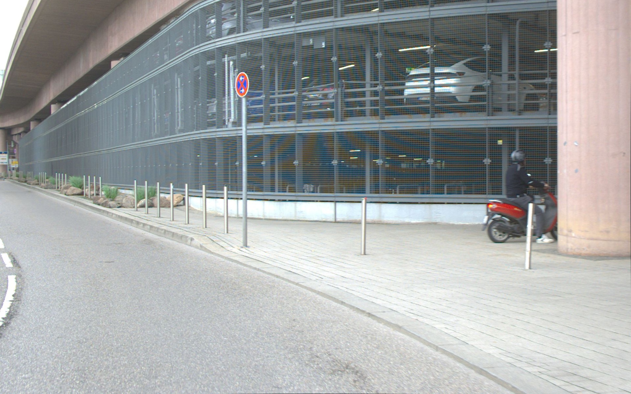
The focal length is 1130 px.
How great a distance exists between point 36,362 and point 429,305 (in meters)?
4.34

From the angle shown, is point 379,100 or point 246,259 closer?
point 246,259

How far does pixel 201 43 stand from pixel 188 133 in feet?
12.3

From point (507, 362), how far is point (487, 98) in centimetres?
1829

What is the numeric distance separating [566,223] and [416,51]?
14.0 m

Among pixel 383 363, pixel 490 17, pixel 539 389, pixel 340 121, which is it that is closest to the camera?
pixel 539 389

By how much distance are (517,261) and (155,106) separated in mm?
30086

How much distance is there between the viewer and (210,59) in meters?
34.2

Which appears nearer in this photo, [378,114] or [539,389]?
[539,389]

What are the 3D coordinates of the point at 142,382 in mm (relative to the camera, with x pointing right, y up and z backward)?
(-1205, -1325, -7933)

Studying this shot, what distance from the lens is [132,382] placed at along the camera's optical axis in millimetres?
7841

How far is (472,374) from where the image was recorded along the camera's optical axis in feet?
26.4

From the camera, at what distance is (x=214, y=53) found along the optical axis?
34.1m

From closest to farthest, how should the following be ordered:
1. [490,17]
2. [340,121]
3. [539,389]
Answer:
[539,389]
[490,17]
[340,121]

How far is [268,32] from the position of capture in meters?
30.6

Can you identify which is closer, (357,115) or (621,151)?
(621,151)

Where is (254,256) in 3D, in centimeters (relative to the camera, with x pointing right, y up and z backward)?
(-94, -100, -1789)

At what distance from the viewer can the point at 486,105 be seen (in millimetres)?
26195

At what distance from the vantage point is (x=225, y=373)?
8.20 meters

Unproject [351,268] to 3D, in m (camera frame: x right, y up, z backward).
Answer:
(0.53, -1.04, -15.65)

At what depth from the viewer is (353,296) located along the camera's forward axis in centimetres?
1236

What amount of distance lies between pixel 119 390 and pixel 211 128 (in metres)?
27.0

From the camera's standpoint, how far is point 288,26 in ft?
120
